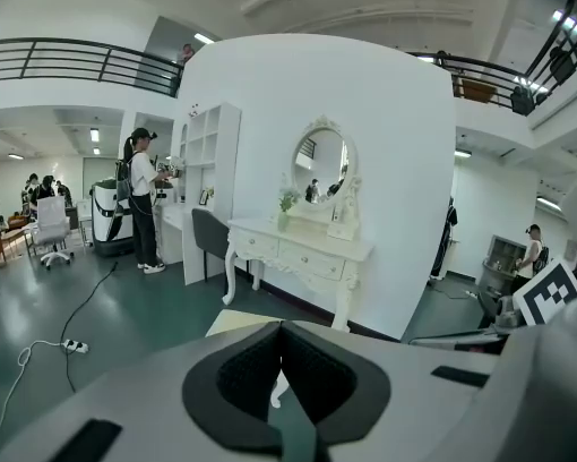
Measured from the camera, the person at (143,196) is 1494 millimeters away.
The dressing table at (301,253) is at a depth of 947 millimeters.
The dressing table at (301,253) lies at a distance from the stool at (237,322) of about 491 millimeters.
